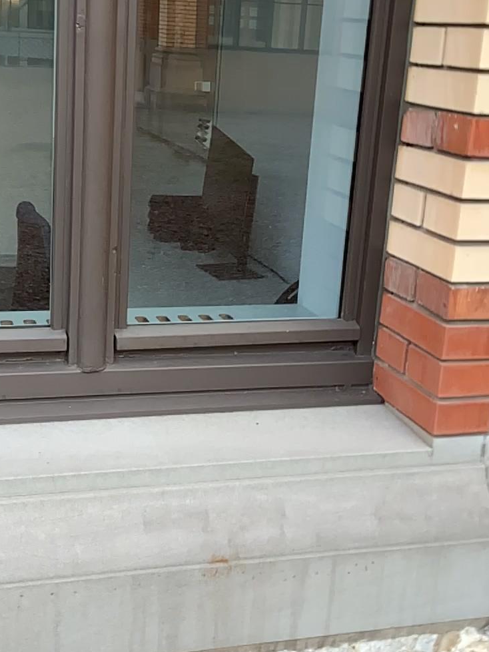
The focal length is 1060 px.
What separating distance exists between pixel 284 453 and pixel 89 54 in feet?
2.49

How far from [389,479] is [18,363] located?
0.68 m

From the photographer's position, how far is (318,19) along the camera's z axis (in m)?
3.41

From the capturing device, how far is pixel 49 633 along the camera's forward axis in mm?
1645

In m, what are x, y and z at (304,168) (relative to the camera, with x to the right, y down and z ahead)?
(0.20, -0.52, 3.51)

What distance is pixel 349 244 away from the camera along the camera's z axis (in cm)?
206

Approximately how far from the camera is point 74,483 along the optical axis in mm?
1693

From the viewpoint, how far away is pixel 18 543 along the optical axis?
163cm

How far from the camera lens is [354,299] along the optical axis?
6.84 ft

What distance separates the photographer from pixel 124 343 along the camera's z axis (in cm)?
190

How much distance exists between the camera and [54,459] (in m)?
1.71

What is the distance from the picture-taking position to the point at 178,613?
1.71m

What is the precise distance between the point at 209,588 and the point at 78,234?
2.07 feet

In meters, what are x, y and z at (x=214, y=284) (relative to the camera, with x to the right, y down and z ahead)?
(-0.11, -0.15, 3.77)

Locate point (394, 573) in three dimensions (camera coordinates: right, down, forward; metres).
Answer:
(0.26, 0.42, 1.83)
